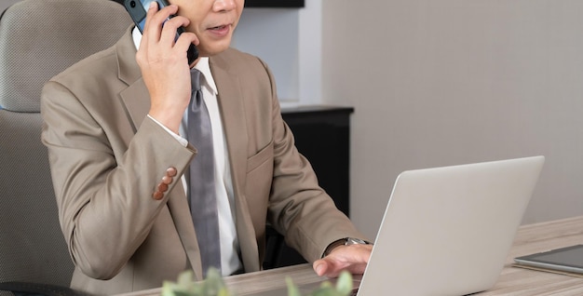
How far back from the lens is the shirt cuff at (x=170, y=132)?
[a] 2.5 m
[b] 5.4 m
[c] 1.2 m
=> [a] 2.5 m
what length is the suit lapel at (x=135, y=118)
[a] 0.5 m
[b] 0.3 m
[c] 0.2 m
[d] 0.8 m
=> [a] 0.5 m
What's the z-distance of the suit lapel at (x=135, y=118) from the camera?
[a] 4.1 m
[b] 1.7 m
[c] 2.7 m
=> [c] 2.7 m
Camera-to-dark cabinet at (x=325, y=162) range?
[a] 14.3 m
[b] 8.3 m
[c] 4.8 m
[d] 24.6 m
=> [c] 4.8 m
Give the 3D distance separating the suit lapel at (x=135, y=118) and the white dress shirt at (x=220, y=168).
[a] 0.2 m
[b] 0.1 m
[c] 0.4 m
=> [a] 0.2 m
